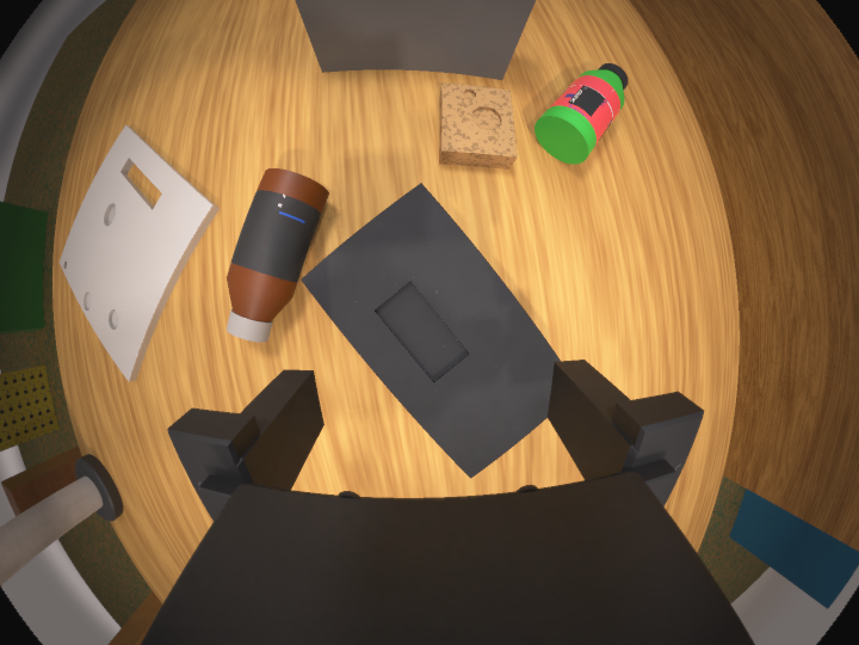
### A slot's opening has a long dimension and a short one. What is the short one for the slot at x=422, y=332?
Around 25 millimetres

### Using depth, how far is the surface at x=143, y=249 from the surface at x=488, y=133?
Around 297 millimetres

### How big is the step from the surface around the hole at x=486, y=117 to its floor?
Around 4 millimetres

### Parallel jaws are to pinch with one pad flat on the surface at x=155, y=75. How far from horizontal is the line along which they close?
Around 90 degrees

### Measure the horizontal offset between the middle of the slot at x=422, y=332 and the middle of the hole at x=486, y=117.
Around 156 millimetres

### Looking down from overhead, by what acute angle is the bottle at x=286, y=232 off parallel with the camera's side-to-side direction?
Around 72 degrees

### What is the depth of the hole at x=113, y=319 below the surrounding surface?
Around 5 millimetres

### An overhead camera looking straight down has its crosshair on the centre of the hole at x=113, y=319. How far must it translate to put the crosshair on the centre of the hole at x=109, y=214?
Around 107 millimetres

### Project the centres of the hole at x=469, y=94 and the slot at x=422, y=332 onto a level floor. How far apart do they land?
Around 174 millimetres

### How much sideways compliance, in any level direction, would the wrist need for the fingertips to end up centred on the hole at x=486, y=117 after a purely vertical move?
Around 173 millimetres

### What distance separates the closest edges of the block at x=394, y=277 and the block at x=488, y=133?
Around 37 millimetres

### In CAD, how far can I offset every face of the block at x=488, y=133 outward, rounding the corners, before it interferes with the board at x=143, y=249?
Around 176 millimetres

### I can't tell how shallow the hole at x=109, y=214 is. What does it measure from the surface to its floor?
Around 7 millimetres

